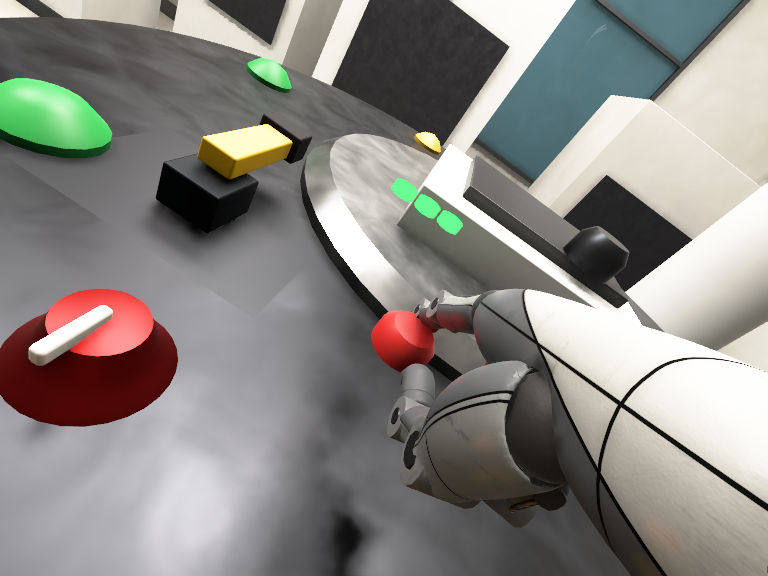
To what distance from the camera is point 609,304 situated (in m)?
0.39

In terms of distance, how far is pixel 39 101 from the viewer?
0.755ft

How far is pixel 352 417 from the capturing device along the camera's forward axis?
0.22 metres

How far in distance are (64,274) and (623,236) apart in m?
1.94

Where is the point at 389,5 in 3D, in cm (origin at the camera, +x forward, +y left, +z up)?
(159.4, -2.4, 123.5)

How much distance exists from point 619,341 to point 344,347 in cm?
20.2

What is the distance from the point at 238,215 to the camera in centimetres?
29.1

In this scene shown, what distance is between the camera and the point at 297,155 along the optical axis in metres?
0.33

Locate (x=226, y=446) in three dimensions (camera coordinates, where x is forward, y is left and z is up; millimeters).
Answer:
(171, 74, -74)

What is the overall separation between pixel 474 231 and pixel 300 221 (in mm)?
166

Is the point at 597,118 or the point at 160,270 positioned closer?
the point at 160,270

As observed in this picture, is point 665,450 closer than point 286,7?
Yes

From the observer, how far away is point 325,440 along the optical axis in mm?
200

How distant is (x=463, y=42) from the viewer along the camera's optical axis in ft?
5.22

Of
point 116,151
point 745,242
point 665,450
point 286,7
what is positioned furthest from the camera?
point 286,7

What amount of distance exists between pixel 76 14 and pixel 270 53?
1.08 m

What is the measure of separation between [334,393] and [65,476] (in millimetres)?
125

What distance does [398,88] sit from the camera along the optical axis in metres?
1.74

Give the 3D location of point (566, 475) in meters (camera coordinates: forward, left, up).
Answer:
(0.067, -0.034, -0.035)

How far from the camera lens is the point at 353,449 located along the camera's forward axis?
0.20 m

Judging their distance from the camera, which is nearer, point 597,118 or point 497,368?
point 497,368

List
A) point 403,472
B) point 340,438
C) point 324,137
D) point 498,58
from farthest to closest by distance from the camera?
1. point 498,58
2. point 324,137
3. point 340,438
4. point 403,472

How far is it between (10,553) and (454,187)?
0.39m
